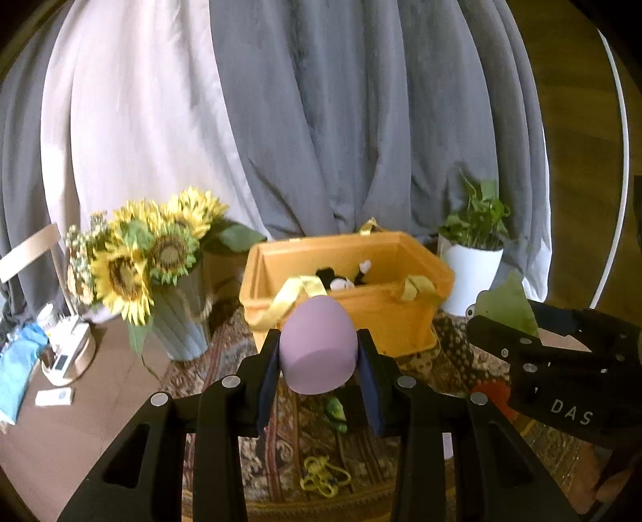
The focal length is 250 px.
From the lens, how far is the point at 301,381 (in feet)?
0.336

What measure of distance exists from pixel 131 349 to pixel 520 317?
1.925 feet

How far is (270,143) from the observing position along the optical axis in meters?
0.384

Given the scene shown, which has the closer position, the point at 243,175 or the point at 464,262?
the point at 464,262

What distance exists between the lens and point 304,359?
97 millimetres

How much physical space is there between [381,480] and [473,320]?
21.7 centimetres

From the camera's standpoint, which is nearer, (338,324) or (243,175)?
(338,324)

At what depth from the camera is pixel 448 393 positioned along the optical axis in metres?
0.291

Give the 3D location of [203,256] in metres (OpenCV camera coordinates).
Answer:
(-0.178, -0.025, 0.354)

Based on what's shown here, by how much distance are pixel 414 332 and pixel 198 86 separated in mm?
573

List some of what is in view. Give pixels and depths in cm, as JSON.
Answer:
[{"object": "lilac egg-shaped soft toy", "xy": [317, 345], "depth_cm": 9.9}, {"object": "orange crate", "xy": [381, 317], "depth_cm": 32.2}]

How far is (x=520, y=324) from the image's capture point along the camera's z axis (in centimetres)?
11.2

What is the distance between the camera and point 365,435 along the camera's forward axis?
254 millimetres

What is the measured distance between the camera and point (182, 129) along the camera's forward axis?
32.4 cm

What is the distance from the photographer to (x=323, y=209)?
0.460 meters

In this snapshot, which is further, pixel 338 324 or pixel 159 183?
pixel 159 183

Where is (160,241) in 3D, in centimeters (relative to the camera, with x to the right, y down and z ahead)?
(-18.2, -3.6, 24.1)

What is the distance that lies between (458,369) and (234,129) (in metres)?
0.593
